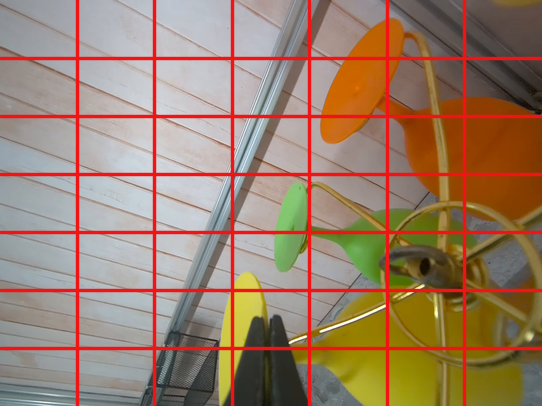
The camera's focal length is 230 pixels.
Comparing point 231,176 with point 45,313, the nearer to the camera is point 231,176.
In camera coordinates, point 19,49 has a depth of 12.2 in.
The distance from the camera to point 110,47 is 12.5 in.
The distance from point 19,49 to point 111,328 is 24.6 in.
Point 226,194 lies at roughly 15.9 in from the camera.
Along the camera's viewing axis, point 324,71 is 14.2 in out.
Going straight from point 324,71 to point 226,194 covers 9.9 in.
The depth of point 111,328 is 24.5 in.
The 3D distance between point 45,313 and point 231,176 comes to 24.8 in.
